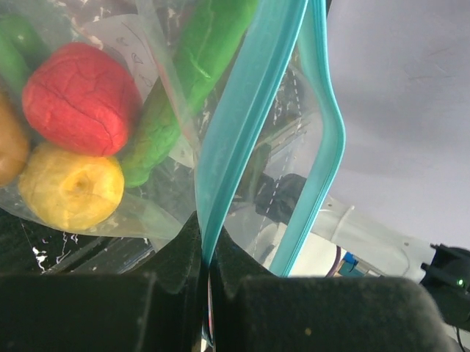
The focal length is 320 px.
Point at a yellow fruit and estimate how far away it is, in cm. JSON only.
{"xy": [72, 183], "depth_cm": 22.0}
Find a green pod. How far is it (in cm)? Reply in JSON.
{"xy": [156, 130], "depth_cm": 21.8}
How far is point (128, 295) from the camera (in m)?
0.032
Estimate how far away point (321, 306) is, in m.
0.031
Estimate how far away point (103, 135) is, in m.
0.211
